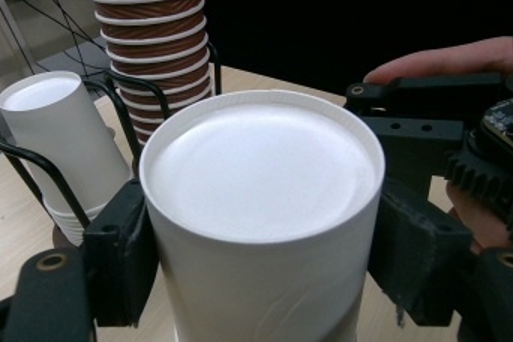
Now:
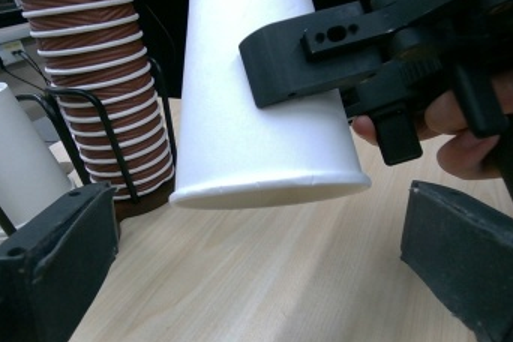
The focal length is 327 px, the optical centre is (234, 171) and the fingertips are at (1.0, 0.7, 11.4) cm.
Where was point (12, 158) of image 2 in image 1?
[85, 151]
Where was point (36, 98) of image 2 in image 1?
[101, 86]
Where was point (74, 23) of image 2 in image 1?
[145, 14]
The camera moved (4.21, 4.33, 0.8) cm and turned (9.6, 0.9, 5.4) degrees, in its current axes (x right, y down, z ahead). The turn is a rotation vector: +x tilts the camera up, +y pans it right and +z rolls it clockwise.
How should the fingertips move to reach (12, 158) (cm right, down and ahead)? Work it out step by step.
Match in image 1: (85, 151)
Lens distortion: small
Corrected for the turn = (85, 151) rotated by (-9.6, -0.9, -5.4) degrees = (79, 221)
Parallax in x = 79 - 12 = 67 px
Pixels from centre = 79 - 234 = -155 px
Depth = (focal length * move right - pixels from centre * move ahead) / parallax = (327 * 4.21 - (-155) * 0.8) / 67 = (1376.67 - (-124)) / 67 = 1500.67 / 67 = 22.4 cm
Right of the camera = (x - centre x) * depth / focal length = (12 - 234) * 22.4 / 327 = -15.2 cm
Down from the camera = (y - centre y) * depth / focal length = (158 - 171) * 22.4 / 327 = -0.9 cm
From the fingertips = (right, down, depth) - fingertips = (-15.2, -0.9, 22.4) - (1.0, 0.7, 11.4) = (-16.2, -1.6, 11.0) cm
If I closed now, would that point be between the fingertips? no
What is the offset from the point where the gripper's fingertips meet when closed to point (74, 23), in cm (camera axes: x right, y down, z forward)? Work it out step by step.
Match in image 1: (145, 14)
Lens distortion: small
Corrected for the turn = (145, 14) rotated by (-9.6, -0.9, -5.4) degrees = (134, 85)
Parallax in y = 85 - 23 = 62 px
Pixels from centre = 85 - 171 = -86 px
Depth = (focal length * move down - pixels from centre * move ahead) / parallax = (327 * 4.33 - (-86) * 0.8) / 62 = (1415.91 - (-68.8)) / 62 = 1484.71 / 62 = 23.9 cm
Right of the camera: about -11.9 cm
Down from the camera: about -11.0 cm
From the fingertips = (right, down, depth) - fingertips = (-11.9, -11.0, 23.9) - (1.0, 0.7, 11.4) = (-12.9, -11.7, 12.5) cm
If I closed now, would that point be between the fingertips? no
